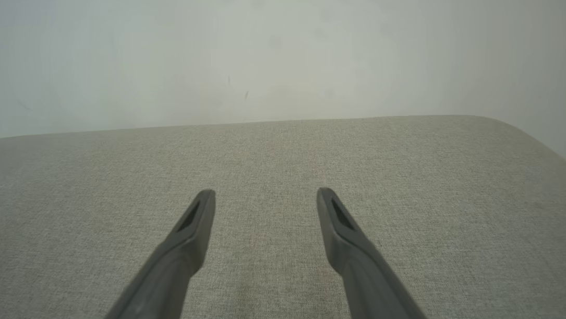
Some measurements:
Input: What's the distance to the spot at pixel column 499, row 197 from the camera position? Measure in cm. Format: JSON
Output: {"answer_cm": 23.7}
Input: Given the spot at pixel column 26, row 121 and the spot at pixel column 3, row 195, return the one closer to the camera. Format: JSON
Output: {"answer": "spot at pixel column 3, row 195"}
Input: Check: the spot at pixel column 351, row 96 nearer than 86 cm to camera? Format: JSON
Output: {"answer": true}
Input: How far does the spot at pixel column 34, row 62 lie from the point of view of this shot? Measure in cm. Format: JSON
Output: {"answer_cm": 53.9}
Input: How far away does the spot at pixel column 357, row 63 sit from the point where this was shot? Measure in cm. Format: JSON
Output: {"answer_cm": 51.3}
